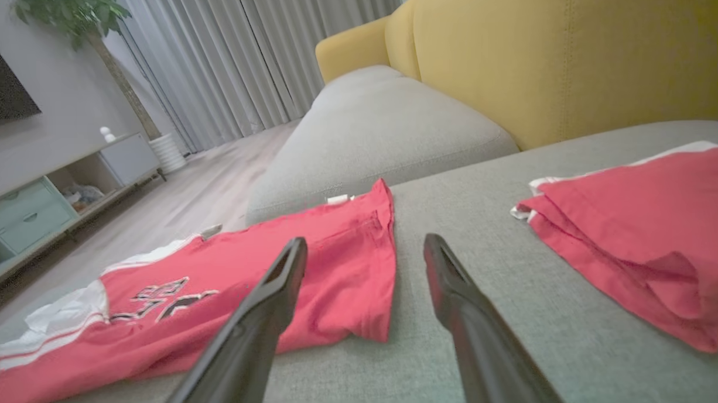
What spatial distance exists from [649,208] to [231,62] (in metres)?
3.785

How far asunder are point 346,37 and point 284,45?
1065 mm

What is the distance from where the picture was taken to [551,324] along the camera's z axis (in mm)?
148

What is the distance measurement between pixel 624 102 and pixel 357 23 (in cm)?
324.8

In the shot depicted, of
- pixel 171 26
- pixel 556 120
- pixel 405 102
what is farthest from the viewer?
pixel 171 26

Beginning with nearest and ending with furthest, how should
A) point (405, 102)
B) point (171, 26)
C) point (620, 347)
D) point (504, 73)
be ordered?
point (620, 347)
point (504, 73)
point (405, 102)
point (171, 26)

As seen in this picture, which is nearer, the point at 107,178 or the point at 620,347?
the point at 620,347

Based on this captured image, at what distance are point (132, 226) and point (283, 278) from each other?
228.6cm

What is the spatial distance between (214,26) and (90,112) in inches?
57.68

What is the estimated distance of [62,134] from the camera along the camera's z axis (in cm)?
218.3

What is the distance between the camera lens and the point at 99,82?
2.631 meters

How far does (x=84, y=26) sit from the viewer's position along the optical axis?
2.394 metres

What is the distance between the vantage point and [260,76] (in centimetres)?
332.6

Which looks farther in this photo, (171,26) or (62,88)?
(171,26)

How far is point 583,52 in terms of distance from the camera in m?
0.400

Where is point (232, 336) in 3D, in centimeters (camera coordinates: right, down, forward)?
(-3.0, 3.2, 6.6)

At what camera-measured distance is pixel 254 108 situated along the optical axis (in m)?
3.466

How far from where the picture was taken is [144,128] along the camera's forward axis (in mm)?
2834

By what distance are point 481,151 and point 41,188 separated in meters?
2.426

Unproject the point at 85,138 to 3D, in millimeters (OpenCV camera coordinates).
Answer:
(-2253, -519, 2363)

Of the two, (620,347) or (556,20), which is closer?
(620,347)

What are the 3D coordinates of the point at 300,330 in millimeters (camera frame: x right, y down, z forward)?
(-37, 81, 177)

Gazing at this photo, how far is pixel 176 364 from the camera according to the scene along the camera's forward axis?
7.42 inches
